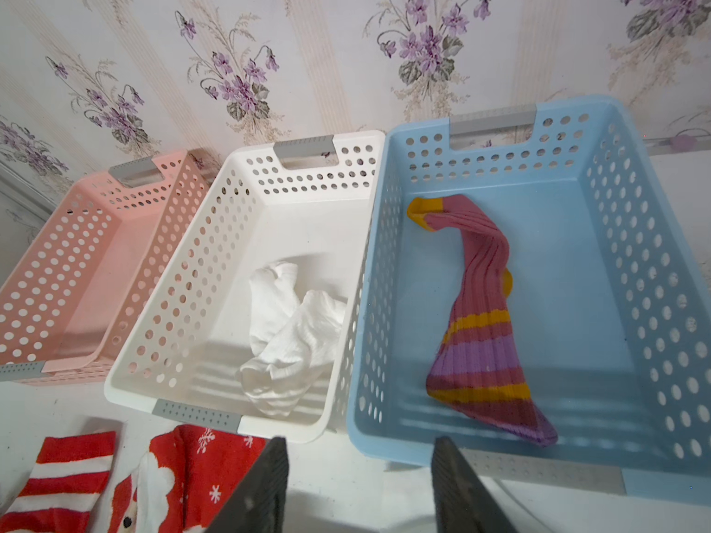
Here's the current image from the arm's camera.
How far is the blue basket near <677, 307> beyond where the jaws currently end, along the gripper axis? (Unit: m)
0.109
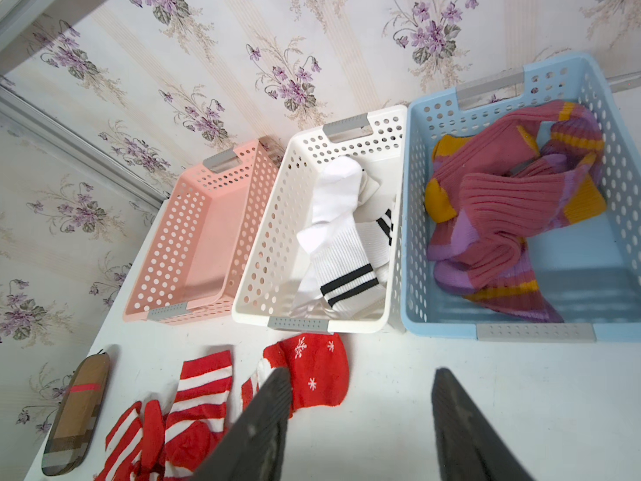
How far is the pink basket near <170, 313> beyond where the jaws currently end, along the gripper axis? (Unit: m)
0.253
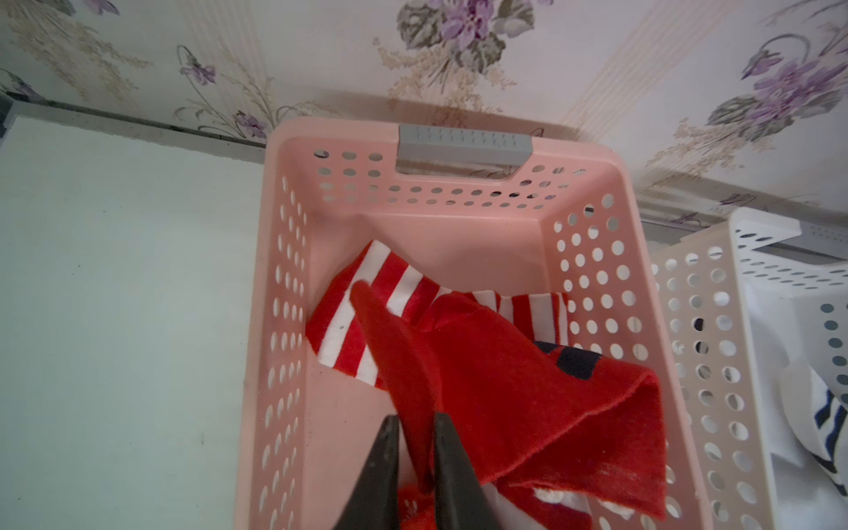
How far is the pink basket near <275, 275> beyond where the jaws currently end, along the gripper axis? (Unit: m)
0.060
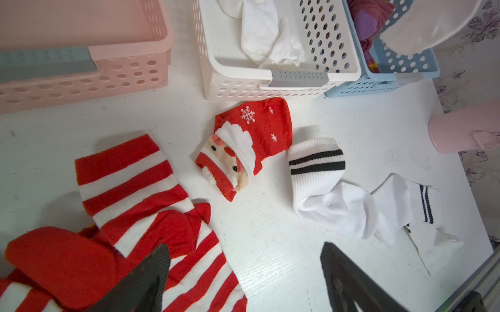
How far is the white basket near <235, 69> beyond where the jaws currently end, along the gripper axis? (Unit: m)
0.123
